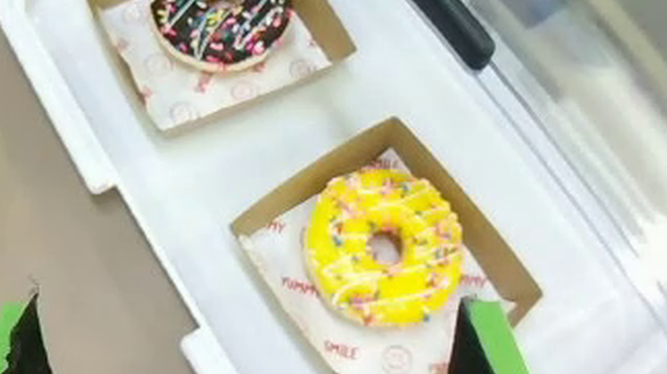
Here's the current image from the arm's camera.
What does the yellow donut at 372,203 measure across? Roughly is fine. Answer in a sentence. The physical width of the yellow donut at 372,203 comes out to 90 mm.
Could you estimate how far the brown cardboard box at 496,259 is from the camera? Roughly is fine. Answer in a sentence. Seen from the camera, the brown cardboard box at 496,259 lies at a depth of 421 mm.
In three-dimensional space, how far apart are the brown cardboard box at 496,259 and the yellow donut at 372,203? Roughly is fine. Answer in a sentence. The distance of the brown cardboard box at 496,259 from the yellow donut at 372,203 is about 85 mm.
